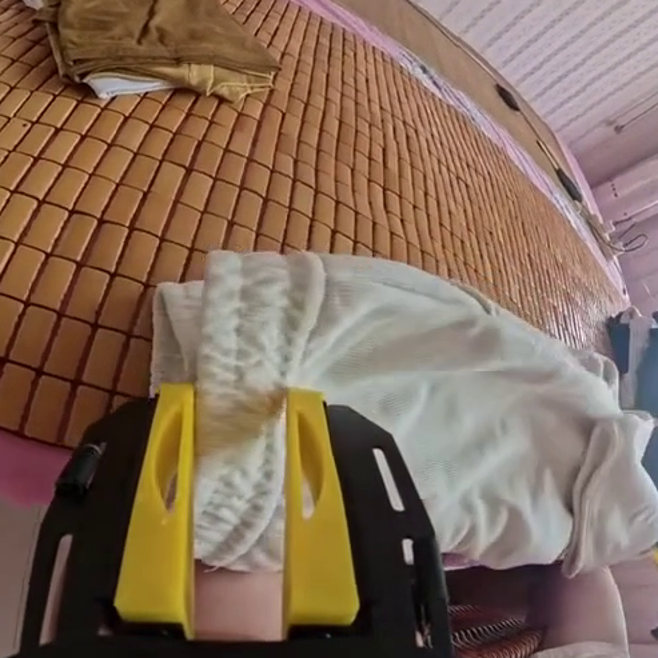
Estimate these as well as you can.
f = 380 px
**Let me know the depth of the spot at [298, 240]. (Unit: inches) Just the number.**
13.3

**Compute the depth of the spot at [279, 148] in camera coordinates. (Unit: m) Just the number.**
0.380

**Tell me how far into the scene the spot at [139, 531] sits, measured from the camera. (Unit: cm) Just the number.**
6.1

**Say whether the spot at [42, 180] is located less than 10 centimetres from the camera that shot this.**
no

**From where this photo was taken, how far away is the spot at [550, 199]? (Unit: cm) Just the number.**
104.0

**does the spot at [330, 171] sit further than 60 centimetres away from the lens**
no

